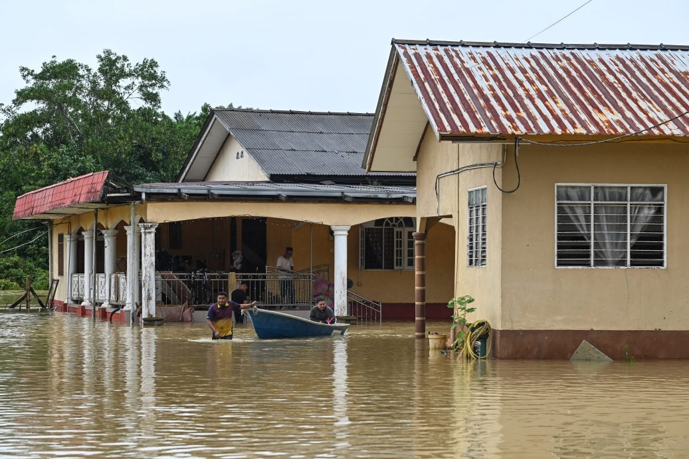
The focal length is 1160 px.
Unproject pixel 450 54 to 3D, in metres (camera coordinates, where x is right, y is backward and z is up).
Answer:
(1.86, -20.38, 3.08)

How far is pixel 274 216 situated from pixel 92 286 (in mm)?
7144

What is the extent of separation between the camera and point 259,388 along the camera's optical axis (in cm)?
1441

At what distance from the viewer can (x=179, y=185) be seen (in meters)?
28.2

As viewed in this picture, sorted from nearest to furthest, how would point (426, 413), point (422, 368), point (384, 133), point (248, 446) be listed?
point (248, 446)
point (426, 413)
point (422, 368)
point (384, 133)

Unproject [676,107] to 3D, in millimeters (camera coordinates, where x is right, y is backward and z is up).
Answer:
(5356, -18625, 1966)

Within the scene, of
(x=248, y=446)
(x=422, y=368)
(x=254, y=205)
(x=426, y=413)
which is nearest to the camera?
(x=248, y=446)

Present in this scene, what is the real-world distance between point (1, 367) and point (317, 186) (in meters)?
13.5

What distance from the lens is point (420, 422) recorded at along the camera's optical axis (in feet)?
37.6

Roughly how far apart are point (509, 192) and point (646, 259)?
2513 mm

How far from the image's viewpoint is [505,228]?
1822 cm

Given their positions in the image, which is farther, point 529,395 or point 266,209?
point 266,209

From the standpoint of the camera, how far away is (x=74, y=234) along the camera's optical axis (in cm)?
3653

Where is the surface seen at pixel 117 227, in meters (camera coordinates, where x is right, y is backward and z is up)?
(-6.87, -35.03, 0.07)

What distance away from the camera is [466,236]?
20.1 metres

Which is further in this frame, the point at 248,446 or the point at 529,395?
the point at 529,395

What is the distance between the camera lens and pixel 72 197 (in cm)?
3011

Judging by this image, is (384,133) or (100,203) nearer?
(384,133)

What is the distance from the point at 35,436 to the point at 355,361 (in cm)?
854

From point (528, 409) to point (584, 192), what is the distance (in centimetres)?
668

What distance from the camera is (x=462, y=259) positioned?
2047 centimetres

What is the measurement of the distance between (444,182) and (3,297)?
3320 centimetres

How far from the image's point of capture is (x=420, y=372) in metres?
16.7
